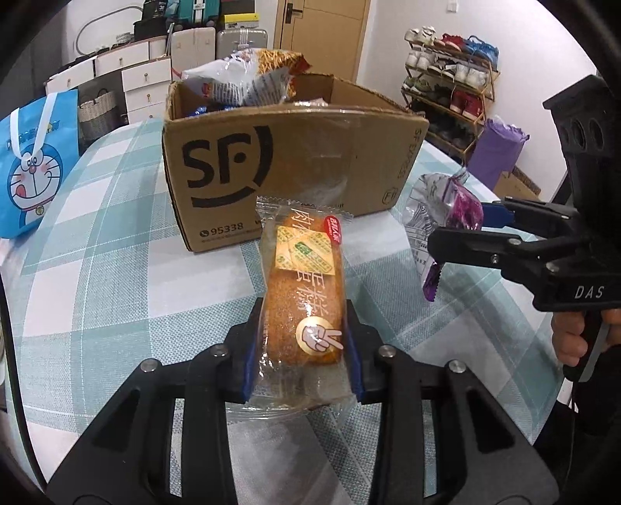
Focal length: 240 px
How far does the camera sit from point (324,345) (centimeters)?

It's roughly 9 centimeters from the lens.

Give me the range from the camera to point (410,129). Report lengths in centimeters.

Its depth is about 19 centimeters.

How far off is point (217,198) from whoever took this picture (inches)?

About 7 inches from the camera.

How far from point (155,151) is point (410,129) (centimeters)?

Straight line: 41 centimeters.

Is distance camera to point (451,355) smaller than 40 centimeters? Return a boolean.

true

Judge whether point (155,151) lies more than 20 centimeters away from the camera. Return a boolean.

true

